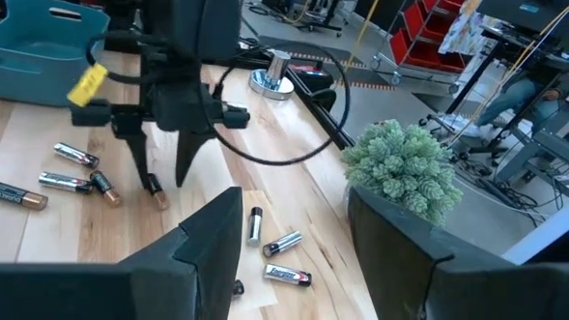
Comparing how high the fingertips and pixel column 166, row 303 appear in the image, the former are higher.
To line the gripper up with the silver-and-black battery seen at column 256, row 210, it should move 0.021 meters to the left and 0.146 meters down.
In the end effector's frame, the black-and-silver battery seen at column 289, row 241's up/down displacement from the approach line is 0.167 meters down.
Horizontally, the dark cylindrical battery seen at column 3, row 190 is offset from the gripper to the left.
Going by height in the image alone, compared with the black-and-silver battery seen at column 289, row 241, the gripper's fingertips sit higher.
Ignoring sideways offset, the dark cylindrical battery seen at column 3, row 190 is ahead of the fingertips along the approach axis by 0.163 meters.
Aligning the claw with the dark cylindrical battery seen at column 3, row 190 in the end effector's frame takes 0.260 meters to the left and 0.086 meters down.
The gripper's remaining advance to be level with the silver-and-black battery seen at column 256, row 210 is 0.228 meters.
